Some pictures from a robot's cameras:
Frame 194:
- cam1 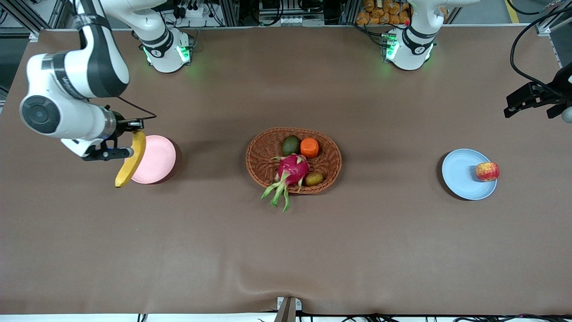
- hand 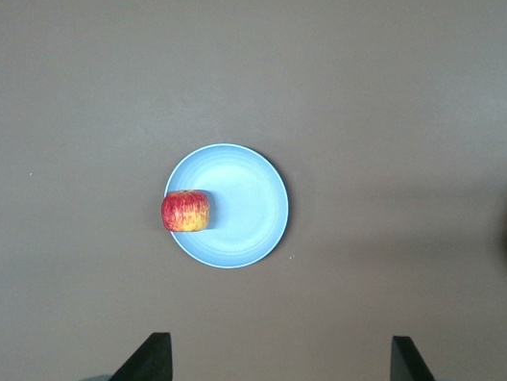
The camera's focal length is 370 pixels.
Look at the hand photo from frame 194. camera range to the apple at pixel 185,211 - 0.548 m
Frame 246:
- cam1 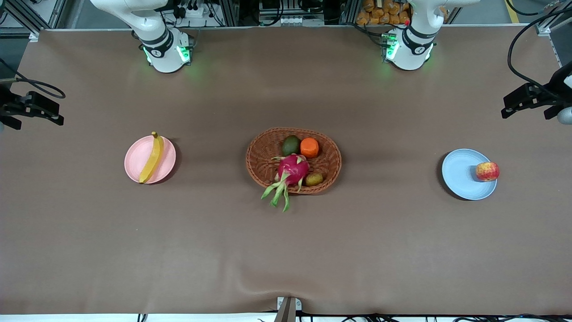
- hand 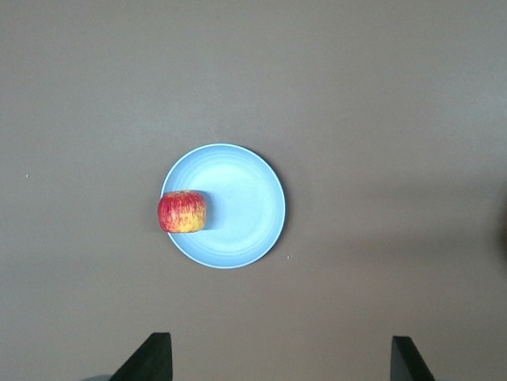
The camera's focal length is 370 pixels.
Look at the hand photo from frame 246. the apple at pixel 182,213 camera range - 0.547 m
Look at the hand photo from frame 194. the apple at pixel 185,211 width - 0.070 m
